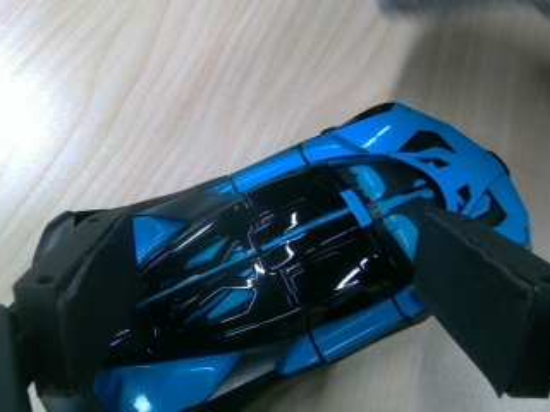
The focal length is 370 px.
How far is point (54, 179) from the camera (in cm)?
15.1
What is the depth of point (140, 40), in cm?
18.5
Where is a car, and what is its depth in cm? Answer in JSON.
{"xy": [275, 249], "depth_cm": 9.1}
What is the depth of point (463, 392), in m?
0.114
